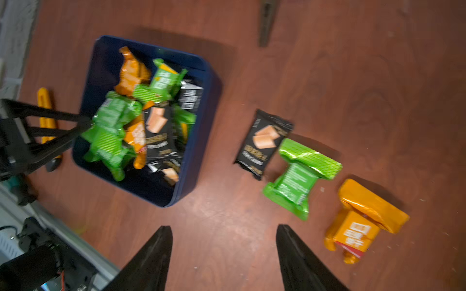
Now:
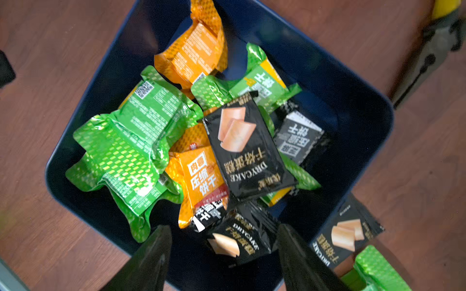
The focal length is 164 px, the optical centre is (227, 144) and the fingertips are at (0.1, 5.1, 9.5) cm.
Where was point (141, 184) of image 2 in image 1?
[115, 150]
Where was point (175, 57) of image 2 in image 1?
[121, 82]
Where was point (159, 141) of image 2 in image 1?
[118, 124]
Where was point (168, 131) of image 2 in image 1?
[122, 118]
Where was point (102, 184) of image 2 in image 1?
[98, 155]
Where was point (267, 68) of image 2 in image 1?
[164, 67]
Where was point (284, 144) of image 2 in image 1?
[183, 104]
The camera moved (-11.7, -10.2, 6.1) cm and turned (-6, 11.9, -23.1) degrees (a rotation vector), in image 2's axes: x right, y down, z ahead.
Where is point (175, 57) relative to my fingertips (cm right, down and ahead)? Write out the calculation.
Match in image 1: (121, 82)
Lens distortion: small
Without the rotation = (121, 82) rotated by (6, -11.9, 23.1) degrees = (103, -5)
Shift in x = 103 - 175 = -72 px
Pixels from centre = 103 - 227 = -124 px
Depth = (focal length * move right - pixels from centre * move ahead) / shift = (164 * (-11.7) - (-124) * 6.1) / (-72) = (-1918.8 - (-756.4)) / (-72) = -1162.4 / (-72) = 16.1 cm
Right of the camera ≈ -5.1 cm
Down from the camera ≈ -7.9 cm
Offset = (right, down, depth) - fingertips = (-5.1, -7.9, 16.1) - (0.1, 5.1, 9.5) = (-5.2, -13.0, 6.6) cm
Would the fingertips close on that exact spot? no
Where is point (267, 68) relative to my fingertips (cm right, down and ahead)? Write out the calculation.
Match in image 1: (164, 67)
Lens distortion: small
Without the rotation = (164, 67) rotated by (6, -11.9, 23.1) degrees = (163, 7)
Shift in x = 163 - 267 = -104 px
Pixels from centre = 163 - 227 = -64 px
Depth = (focal length * move right - pixels from centre * move ahead) / shift = (164 * (-11.7) - (-64) * 6.1) / (-104) = (-1918.8 - (-390.4)) / (-104) = -1528.4 / (-104) = 14.7 cm
Right of the camera ≈ 3.6 cm
Down from the camera ≈ -6.4 cm
Offset = (right, down, depth) - fingertips = (3.6, -6.4, 14.7) - (0.1, 5.1, 9.5) = (3.5, -11.5, 5.2) cm
Would the fingertips close on that exact spot? no
